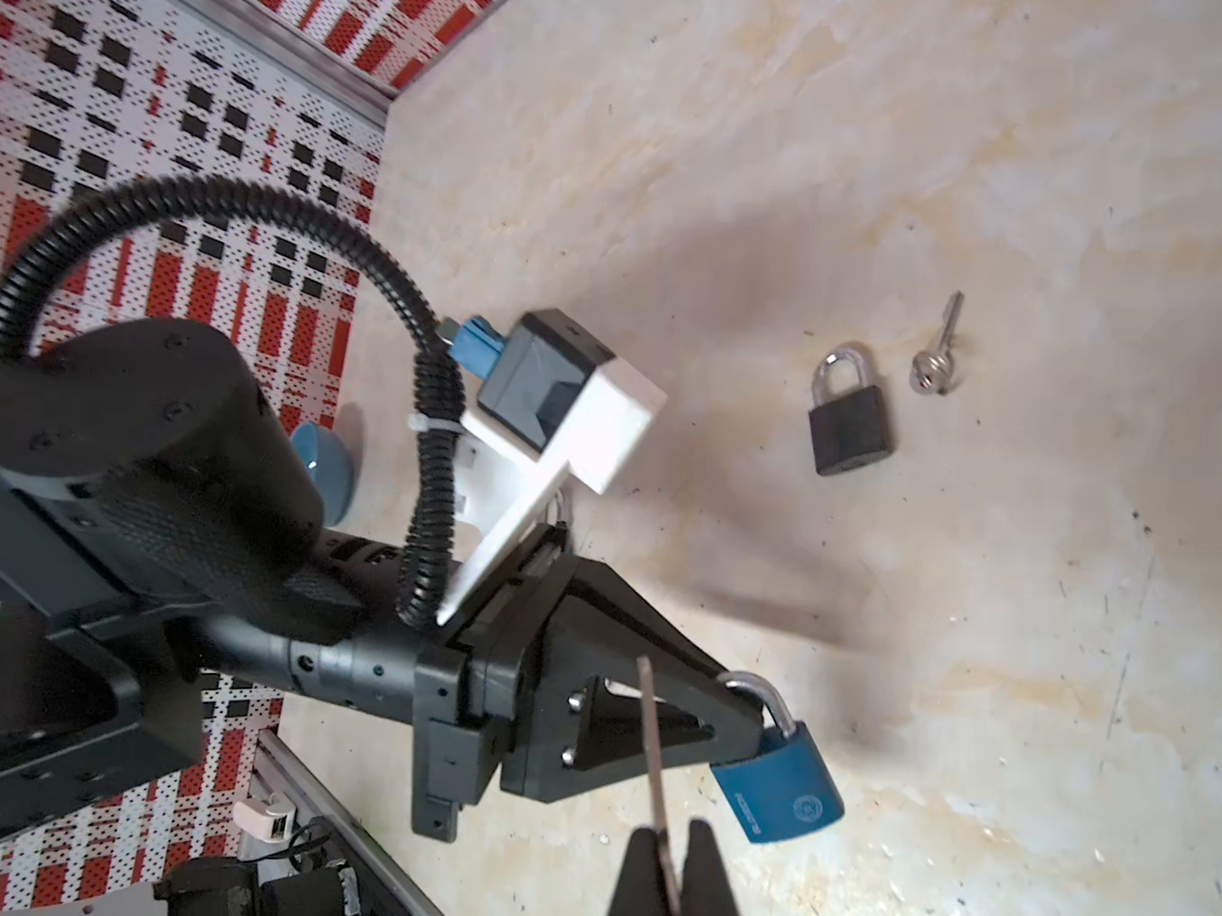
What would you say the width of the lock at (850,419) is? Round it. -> I'd say 3 centimetres.
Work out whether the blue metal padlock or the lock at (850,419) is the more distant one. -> The lock is more distant.
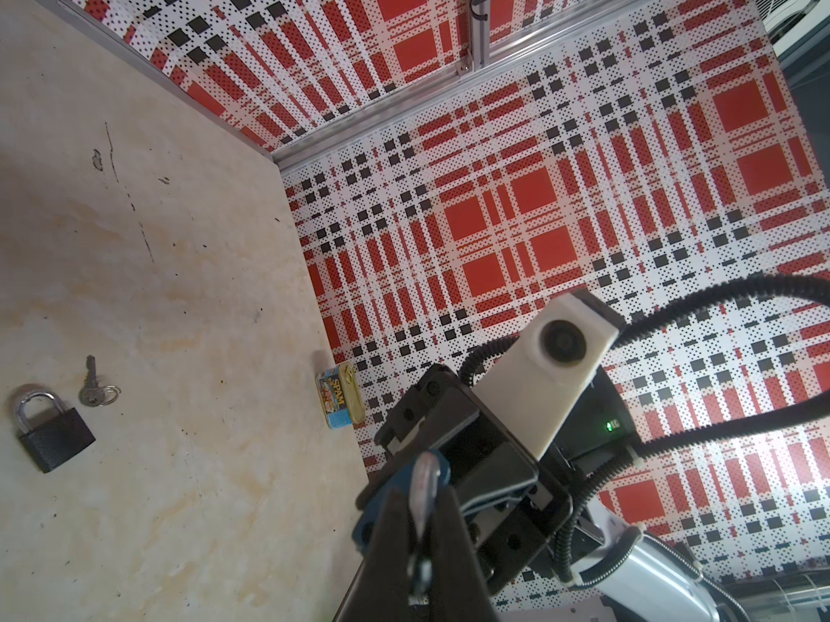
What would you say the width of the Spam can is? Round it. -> I'd say 7 centimetres.
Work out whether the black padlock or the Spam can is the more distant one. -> The Spam can is more distant.
